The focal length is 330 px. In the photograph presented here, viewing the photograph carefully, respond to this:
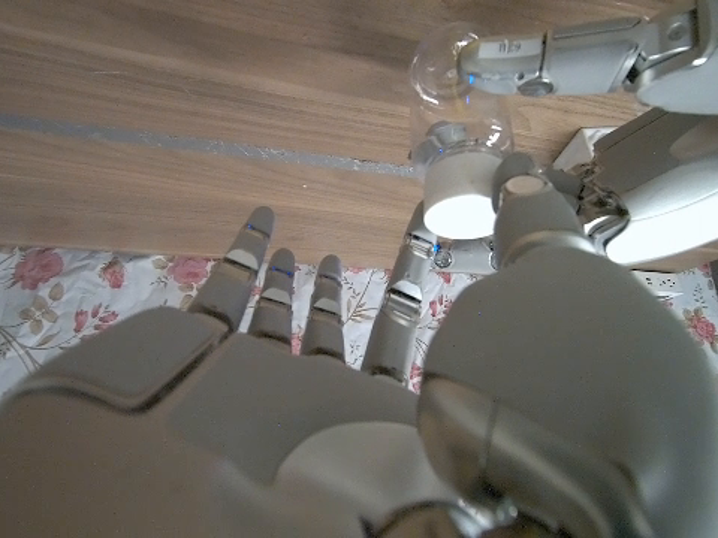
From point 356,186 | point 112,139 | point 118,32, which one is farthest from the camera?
point 356,186

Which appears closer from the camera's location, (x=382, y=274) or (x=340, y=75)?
(x=340, y=75)

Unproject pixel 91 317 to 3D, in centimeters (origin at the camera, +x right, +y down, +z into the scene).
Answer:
(-39.6, 6.7, 49.1)

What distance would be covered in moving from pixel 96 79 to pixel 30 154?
5.38 inches

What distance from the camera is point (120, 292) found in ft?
1.69

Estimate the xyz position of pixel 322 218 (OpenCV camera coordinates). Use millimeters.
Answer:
(-52, -65, 472)

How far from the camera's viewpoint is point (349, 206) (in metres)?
0.45

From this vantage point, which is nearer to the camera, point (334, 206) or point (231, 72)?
point (231, 72)

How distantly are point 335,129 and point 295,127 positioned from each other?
0.04m

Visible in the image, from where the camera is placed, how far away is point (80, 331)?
48.1 centimetres

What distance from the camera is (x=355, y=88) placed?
29.6 centimetres

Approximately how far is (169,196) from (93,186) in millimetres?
77

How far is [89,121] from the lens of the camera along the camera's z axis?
30.7 cm

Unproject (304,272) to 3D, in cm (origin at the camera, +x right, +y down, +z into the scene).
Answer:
(-9.8, 0.7, 60.0)

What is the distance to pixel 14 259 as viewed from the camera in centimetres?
48.4

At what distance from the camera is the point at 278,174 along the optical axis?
38.6 cm

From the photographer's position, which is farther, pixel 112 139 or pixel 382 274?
pixel 382 274

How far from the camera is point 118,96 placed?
28.8 centimetres

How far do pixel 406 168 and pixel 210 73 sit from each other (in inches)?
8.40

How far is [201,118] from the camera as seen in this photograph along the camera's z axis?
1.029 ft

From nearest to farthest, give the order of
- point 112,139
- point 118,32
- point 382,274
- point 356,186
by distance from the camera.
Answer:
point 118,32 → point 112,139 → point 356,186 → point 382,274

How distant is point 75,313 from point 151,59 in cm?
39.9

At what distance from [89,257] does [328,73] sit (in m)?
0.47
